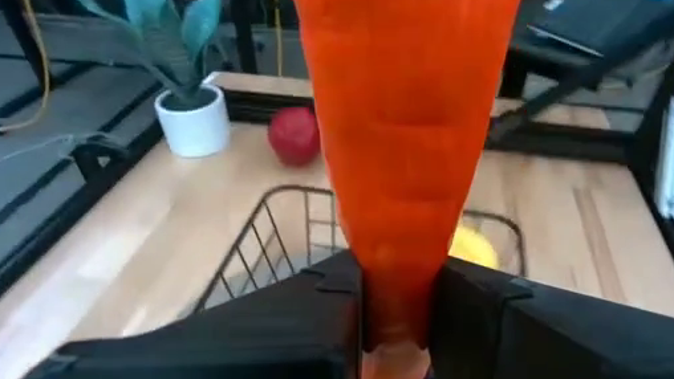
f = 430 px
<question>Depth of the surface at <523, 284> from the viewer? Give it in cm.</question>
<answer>7.2 cm</answer>
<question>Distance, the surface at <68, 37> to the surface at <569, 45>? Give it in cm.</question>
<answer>384.7 cm</answer>
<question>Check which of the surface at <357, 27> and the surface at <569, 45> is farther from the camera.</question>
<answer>The surface at <569, 45></answer>
